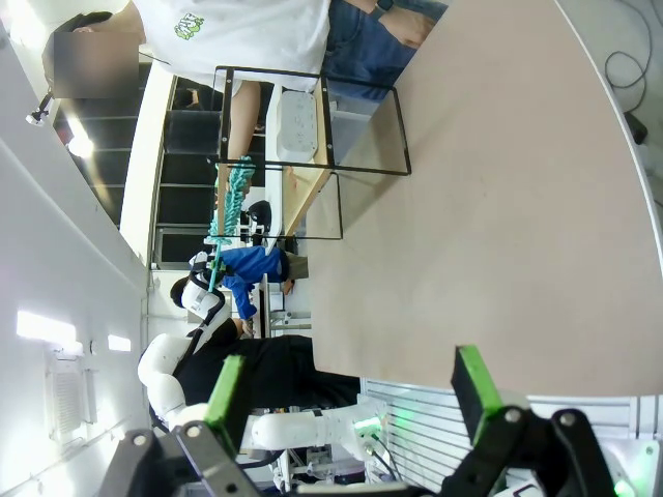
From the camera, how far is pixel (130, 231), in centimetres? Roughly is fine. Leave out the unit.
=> 473
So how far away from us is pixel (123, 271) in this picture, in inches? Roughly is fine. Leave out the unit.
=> 168
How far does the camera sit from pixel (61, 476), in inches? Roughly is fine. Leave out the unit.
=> 75
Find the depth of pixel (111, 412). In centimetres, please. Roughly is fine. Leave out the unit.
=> 331
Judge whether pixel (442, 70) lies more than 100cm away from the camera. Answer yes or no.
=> no
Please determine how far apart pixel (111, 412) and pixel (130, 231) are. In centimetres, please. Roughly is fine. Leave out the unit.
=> 254
